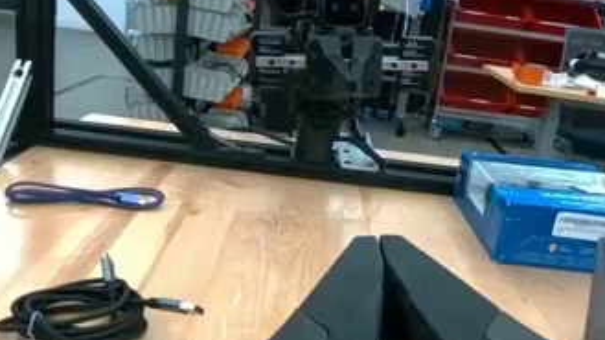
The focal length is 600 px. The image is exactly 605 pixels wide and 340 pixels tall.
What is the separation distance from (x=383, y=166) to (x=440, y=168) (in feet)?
0.281

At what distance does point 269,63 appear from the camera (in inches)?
22.96

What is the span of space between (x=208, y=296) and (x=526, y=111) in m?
4.270

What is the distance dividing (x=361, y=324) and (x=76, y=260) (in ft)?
1.534

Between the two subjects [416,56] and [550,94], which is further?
[550,94]

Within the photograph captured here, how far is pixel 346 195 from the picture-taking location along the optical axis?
2.372 ft

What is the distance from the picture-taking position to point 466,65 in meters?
4.101

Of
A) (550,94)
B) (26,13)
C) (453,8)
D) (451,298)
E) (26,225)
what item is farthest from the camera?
(453,8)

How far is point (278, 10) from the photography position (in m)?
0.635

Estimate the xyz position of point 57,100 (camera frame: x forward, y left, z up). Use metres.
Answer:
(3.375, 1.381, 0.397)

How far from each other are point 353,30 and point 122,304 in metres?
0.339

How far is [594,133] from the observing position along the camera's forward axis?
3.386m

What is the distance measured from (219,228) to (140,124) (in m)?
0.328

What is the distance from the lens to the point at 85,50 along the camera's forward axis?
12.334 ft

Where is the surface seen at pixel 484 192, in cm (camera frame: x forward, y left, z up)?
(64.3, -19.9, -2.4)

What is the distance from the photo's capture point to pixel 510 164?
70.2 cm

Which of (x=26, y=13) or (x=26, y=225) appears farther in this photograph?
(x=26, y=13)

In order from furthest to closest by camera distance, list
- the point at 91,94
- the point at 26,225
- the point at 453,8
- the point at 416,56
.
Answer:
1. the point at 453,8
2. the point at 91,94
3. the point at 416,56
4. the point at 26,225

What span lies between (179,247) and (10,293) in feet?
0.475

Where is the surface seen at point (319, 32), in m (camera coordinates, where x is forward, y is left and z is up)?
(0.581, -0.017, 0.136)

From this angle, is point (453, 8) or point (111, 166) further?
point (453, 8)

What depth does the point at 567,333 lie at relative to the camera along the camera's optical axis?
1.549ft

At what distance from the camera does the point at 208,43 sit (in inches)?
115.56
